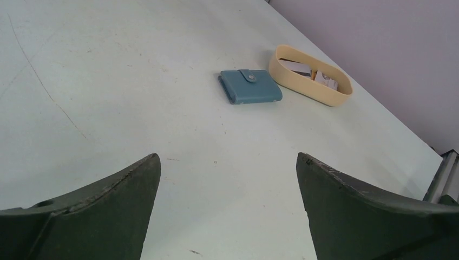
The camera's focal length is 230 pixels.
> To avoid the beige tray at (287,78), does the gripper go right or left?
left
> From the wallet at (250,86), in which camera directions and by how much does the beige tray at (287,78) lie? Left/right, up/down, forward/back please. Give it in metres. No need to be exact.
0.08 m right, 0.03 m up and 0.05 m forward
